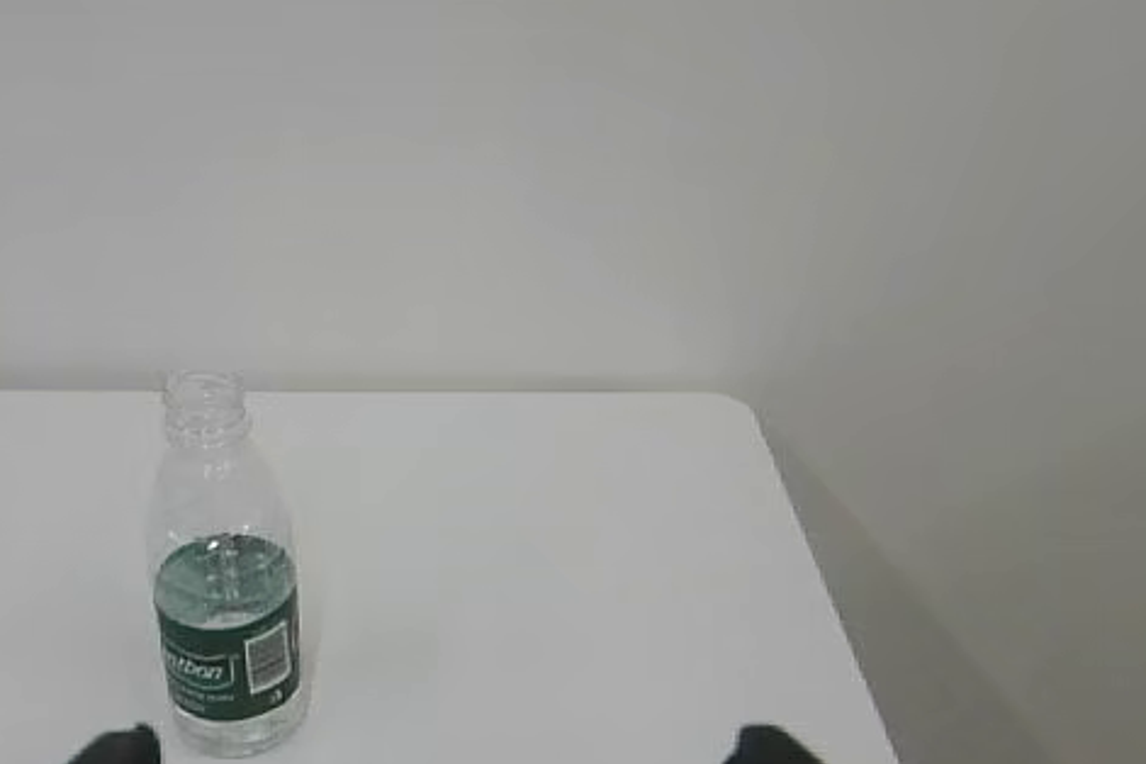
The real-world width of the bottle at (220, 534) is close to 5.5 centimeters.
